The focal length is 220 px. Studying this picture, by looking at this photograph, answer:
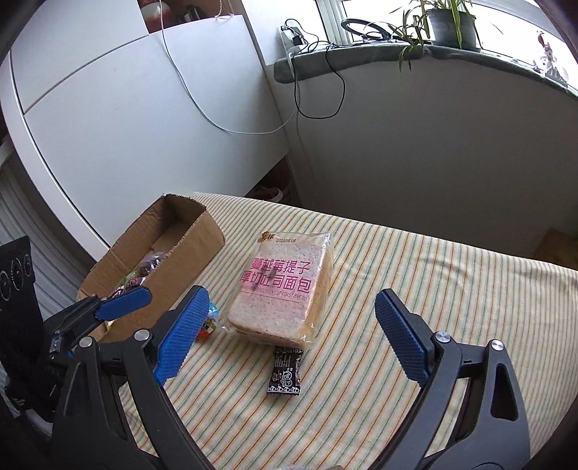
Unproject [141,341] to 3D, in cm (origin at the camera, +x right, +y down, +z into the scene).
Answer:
(-5.6, 4.2, 6.2)

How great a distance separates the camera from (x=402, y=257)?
21.4 cm

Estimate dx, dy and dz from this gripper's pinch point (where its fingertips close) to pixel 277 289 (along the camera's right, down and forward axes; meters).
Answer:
(-0.012, 0.017, 0.060)

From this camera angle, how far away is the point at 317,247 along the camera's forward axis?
0.660 feet

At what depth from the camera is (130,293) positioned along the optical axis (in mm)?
153

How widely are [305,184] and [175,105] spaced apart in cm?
53.6

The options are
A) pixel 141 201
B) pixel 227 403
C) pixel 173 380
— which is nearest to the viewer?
pixel 227 403

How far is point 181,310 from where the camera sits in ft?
0.280

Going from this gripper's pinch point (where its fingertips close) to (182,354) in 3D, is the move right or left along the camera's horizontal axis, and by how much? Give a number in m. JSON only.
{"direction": "left", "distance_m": 0.046}

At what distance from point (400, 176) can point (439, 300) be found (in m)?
0.488

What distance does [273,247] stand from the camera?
0.223 meters

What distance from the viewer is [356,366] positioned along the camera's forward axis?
157 millimetres

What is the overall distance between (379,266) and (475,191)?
1.602 feet

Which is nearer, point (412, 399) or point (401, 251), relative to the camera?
point (412, 399)

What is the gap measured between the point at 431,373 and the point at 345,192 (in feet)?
2.347

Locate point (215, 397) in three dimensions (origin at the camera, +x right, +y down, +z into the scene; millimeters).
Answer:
(-71, 161, 159)

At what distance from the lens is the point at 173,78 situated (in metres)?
0.359

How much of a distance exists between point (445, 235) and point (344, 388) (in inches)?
25.94

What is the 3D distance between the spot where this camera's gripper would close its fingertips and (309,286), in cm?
5.5

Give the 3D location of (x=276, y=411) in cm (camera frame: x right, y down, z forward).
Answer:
(-1.2, 15.6, 14.3)

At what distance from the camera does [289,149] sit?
735 millimetres

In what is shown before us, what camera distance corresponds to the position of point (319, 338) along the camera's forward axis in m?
0.184

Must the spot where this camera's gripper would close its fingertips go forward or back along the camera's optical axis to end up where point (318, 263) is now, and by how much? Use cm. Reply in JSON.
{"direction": "forward", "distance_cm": 6.2}

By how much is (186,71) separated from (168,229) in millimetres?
362

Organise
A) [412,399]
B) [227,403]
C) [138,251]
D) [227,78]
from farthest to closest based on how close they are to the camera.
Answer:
[227,78] > [138,251] > [227,403] > [412,399]

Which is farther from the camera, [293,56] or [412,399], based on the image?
[293,56]
